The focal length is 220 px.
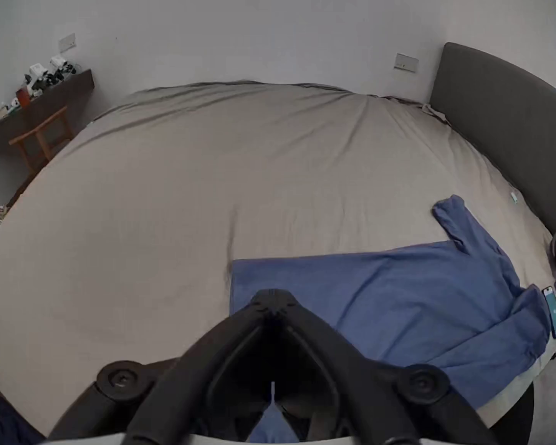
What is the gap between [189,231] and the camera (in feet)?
1.273

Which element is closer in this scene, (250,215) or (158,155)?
(250,215)

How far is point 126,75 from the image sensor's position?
2.981ft

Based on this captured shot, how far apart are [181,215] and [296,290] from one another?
0.264 m

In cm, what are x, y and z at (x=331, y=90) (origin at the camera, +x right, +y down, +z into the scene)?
(30.5, -73.2, 105.4)

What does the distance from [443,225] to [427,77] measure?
1.241m

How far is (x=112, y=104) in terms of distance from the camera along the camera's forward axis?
103.5 cm

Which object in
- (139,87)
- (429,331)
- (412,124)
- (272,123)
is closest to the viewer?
(429,331)

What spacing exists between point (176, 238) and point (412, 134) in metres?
0.940

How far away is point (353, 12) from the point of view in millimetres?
739

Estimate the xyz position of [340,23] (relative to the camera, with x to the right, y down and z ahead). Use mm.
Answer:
(343, -1040, 798)

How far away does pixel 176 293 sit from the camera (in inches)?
12.19

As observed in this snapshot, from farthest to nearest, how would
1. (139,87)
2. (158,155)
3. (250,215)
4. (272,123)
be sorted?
(139,87) > (272,123) > (158,155) > (250,215)

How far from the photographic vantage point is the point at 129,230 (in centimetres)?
37.4

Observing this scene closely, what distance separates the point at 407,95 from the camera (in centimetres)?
111.1

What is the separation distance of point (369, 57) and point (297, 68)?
44.0cm

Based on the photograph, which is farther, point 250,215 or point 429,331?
point 250,215

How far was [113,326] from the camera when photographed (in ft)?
0.828

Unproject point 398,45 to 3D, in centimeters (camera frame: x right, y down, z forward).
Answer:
(72.2, -100.9, 86.0)

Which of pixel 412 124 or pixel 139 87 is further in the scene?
pixel 139 87

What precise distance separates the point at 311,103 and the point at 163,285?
2.991 feet

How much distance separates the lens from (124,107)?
2.666 ft

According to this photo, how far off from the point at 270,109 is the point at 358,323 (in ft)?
2.588
